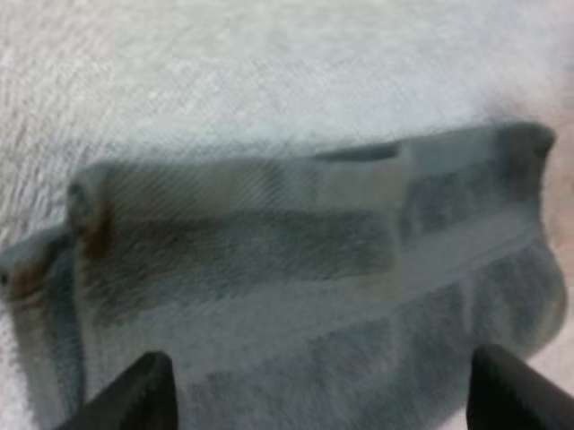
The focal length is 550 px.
spatial distance the towel located at x=297, y=269 to the spot at pixel x=426, y=149:
5.4in
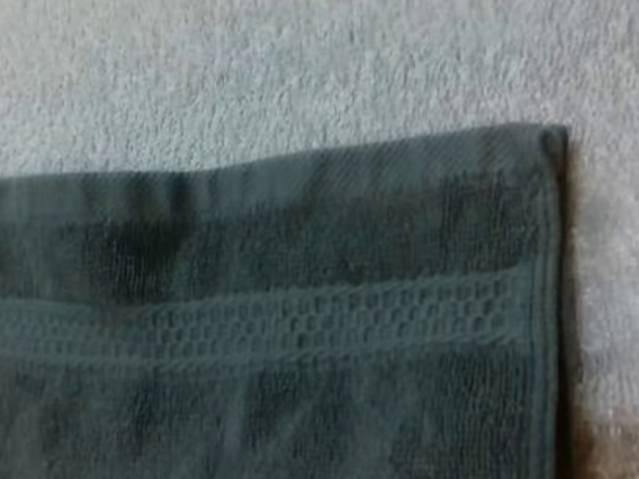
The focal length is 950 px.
spatial distance the spot at pixel x=429, y=80 to the spot at pixel x=445, y=94:
0.3in
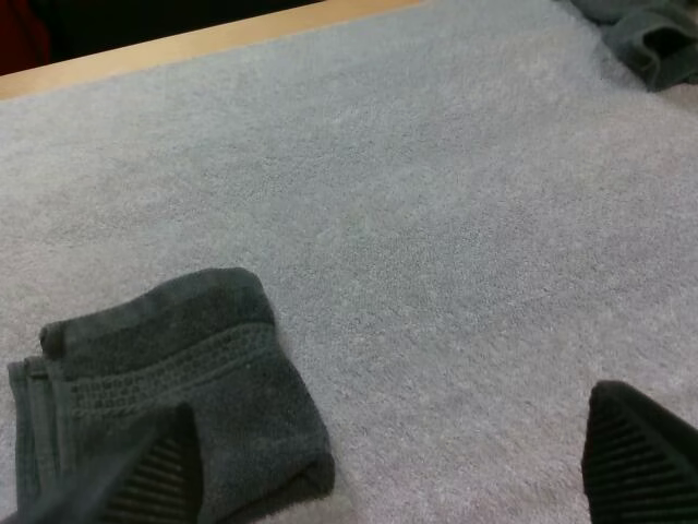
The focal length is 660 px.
spatial distance the spot at pixel x=397, y=319 to the folded towel located at x=164, y=371:
5.4in
